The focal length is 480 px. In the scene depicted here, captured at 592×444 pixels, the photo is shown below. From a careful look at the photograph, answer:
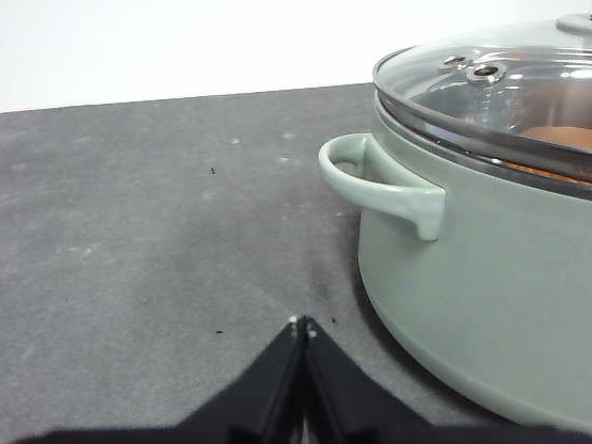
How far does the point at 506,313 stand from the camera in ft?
0.643

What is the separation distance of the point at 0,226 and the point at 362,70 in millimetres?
557

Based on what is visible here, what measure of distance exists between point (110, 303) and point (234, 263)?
0.091m

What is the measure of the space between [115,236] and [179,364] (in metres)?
0.165

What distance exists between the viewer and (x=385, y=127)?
234 mm

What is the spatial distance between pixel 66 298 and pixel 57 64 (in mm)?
473

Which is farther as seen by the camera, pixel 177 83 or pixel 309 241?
pixel 177 83

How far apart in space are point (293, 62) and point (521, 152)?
0.621 meters

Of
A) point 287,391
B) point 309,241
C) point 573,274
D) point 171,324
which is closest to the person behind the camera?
point 287,391

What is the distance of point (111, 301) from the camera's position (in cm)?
33.5

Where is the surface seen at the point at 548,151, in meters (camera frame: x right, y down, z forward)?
(0.085, -0.024, 0.164)

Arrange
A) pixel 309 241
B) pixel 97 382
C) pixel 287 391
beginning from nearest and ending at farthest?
1. pixel 287 391
2. pixel 97 382
3. pixel 309 241

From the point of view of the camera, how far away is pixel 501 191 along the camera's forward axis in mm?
179

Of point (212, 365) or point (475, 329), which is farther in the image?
point (212, 365)

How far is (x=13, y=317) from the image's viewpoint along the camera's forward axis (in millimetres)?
326

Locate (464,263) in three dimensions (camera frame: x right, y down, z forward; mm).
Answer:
(71, 17, 202)

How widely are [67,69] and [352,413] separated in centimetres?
73.7

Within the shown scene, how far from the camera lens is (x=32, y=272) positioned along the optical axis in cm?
36.8

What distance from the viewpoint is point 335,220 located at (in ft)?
1.369

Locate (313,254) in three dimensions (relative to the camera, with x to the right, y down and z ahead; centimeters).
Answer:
(1.3, 2.5, 37.4)

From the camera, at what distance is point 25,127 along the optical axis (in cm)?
64.7

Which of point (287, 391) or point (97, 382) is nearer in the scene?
point (287, 391)

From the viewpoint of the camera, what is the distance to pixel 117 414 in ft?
0.841
